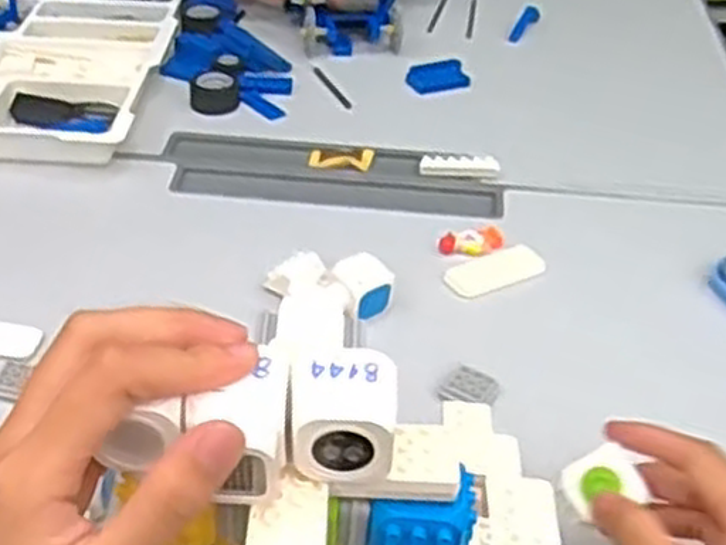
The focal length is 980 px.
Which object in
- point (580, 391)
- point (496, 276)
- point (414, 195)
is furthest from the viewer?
point (414, 195)

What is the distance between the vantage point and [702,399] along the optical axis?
60.4cm

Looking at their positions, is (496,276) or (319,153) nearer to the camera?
(496,276)

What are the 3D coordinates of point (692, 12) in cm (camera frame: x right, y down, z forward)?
(31.2, -24.8, 106.6)

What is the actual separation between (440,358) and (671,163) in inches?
12.32

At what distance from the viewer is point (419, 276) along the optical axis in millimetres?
664

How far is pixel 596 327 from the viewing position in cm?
64.5

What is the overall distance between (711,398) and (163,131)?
1.506ft

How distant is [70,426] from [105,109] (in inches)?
23.26

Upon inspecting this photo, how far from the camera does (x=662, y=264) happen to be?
2.250ft

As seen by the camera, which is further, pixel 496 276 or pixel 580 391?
pixel 496 276

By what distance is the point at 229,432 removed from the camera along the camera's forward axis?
26.8 cm

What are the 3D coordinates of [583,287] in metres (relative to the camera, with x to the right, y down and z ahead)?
(0.138, 0.012, 0.670)

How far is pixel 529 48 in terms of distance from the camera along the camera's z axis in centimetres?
98.6

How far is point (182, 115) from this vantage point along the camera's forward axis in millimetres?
837

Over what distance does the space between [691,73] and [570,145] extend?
0.182 meters

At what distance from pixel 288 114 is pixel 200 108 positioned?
0.245ft

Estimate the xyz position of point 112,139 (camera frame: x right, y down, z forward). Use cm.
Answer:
(-19.5, -10.2, 75.6)

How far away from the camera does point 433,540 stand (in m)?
0.313

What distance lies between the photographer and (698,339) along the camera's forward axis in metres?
0.639

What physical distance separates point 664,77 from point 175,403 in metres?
0.759

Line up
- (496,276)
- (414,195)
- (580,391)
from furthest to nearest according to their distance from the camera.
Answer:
(414,195) > (496,276) > (580,391)
